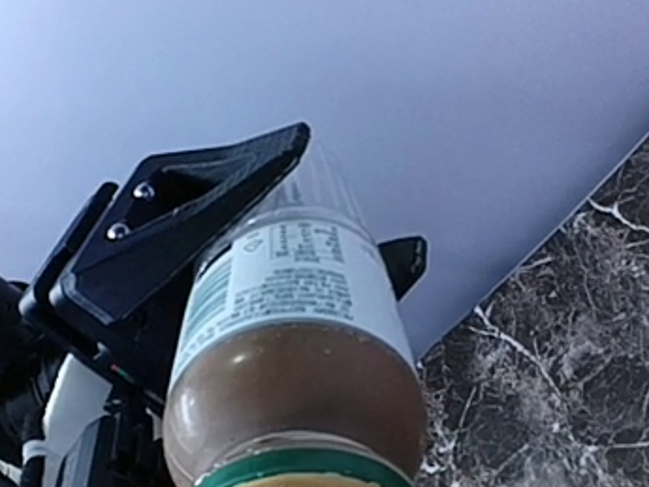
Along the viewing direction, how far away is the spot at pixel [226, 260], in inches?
5.8 in
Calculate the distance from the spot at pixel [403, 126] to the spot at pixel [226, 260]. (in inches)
18.9 in
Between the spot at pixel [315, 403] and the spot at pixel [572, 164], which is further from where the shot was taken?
the spot at pixel [572, 164]
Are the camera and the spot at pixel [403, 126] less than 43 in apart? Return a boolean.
true
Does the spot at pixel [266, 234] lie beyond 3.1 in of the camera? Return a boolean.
true
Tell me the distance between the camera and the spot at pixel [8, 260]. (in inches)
23.2 in
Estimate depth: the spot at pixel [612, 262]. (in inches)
21.6 in
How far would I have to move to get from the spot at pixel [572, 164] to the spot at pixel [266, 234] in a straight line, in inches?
23.0 in
